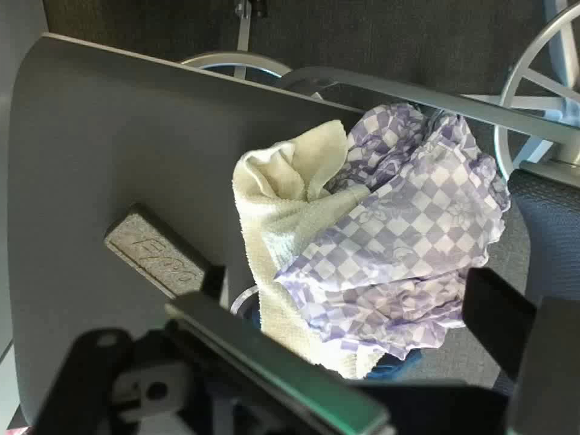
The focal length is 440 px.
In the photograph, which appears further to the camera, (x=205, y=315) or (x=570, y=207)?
(x=570, y=207)

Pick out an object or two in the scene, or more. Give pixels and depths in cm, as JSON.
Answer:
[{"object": "purple-checked cloth", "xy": [406, 229], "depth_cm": 38.4}, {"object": "cream cloth", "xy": [267, 229], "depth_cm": 43.7}, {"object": "duster", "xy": [156, 251], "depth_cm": 46.4}]

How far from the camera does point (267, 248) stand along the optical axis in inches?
17.58

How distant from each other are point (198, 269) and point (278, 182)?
134 millimetres

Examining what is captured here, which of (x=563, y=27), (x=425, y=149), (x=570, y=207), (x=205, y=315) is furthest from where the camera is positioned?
(x=563, y=27)

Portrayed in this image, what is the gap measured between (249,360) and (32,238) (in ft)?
1.486

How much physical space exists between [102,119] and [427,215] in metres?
0.311

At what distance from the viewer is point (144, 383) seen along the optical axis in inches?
4.03

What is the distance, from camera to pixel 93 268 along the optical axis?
478 mm

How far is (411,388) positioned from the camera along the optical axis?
9.5cm

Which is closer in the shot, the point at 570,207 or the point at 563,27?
the point at 570,207

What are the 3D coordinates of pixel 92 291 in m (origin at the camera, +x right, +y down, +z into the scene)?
(-0.224, 0.084, 0.490)

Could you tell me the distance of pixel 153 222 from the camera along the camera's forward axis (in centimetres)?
45.3

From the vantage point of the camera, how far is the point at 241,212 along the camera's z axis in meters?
0.452

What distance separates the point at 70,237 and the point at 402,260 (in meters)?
0.338

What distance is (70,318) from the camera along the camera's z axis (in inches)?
19.72

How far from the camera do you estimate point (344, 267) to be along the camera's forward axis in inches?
14.86

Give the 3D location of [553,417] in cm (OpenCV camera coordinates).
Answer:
(4.3, 3.3, 7.6)
